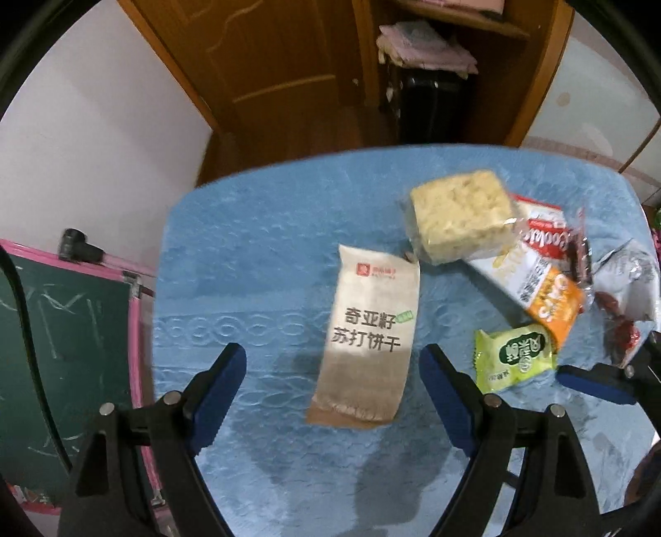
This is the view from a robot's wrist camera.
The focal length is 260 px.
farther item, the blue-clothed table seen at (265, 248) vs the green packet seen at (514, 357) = blue-clothed table
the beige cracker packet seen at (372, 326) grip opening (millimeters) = 58
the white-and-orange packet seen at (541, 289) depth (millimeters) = 130
